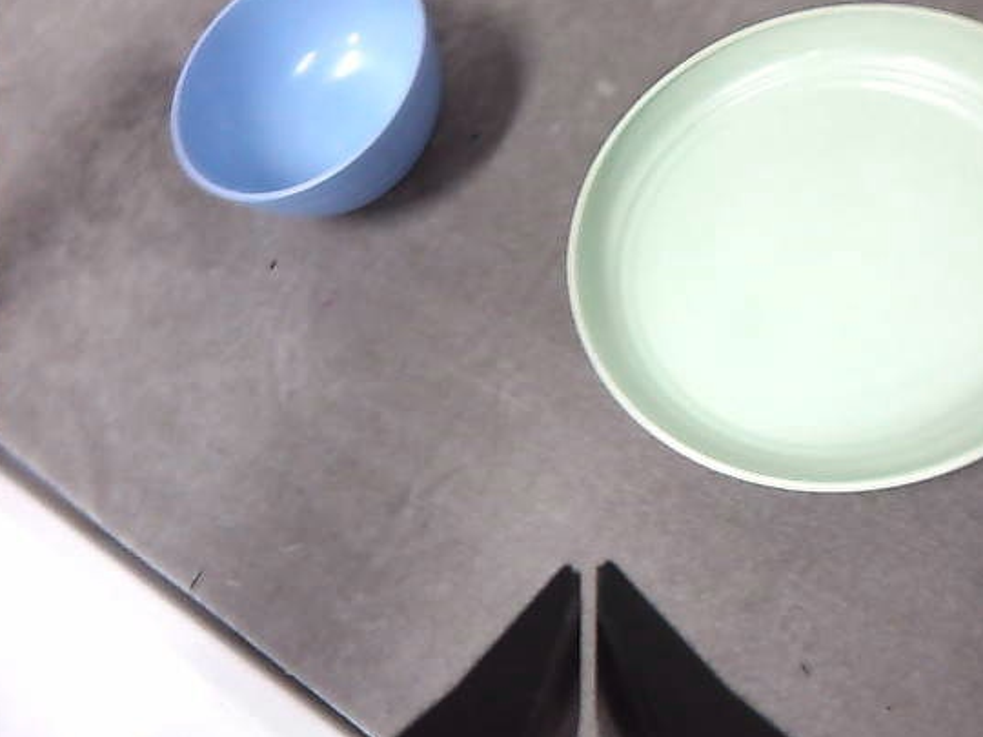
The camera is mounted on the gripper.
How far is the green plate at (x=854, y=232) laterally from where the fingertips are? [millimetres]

right: 107 millimetres

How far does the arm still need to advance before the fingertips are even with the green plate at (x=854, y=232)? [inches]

8.9 inches

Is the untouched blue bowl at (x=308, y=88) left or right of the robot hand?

left

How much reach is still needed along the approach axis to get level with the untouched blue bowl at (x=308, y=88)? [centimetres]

35.4 centimetres

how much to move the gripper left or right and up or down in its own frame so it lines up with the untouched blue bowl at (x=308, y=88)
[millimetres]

left: 144 millimetres, then up: 65 millimetres

